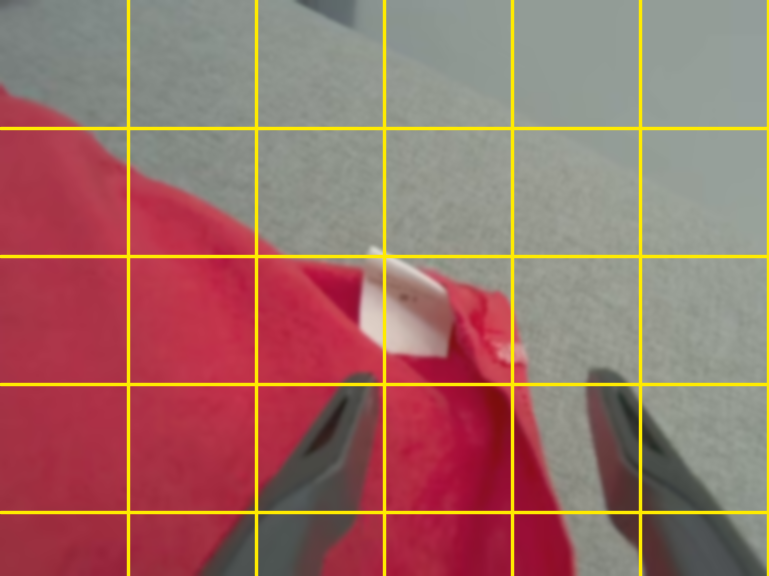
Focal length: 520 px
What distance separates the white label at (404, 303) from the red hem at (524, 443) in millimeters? roughly 48 mm
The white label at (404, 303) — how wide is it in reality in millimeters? roughly 25 mm
